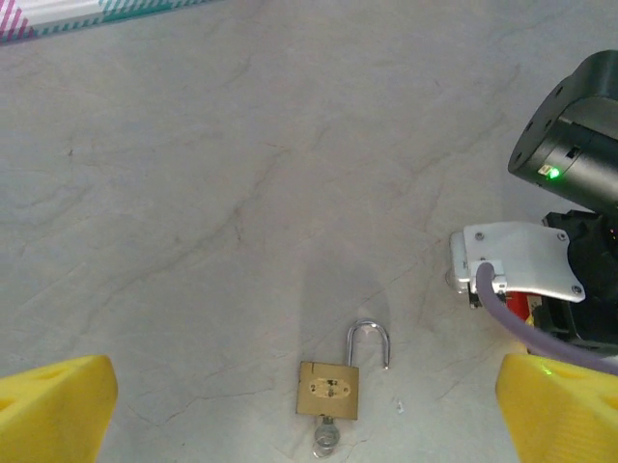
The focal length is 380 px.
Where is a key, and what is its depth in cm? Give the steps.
Pixel: (323, 443)
Edge pixels: (314, 436), (339, 436)
Span in pixels = 339 − 314 = 25 px
True span ≈ 2.0 cm
Depth = focal length × true span ÷ span in pixels = 380 × 2.0 ÷ 25 = 30.4 cm
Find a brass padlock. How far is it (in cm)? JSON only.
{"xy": [330, 389], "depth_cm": 29.3}
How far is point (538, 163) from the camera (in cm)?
19.5
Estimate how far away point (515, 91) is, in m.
0.47
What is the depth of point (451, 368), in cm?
32.1
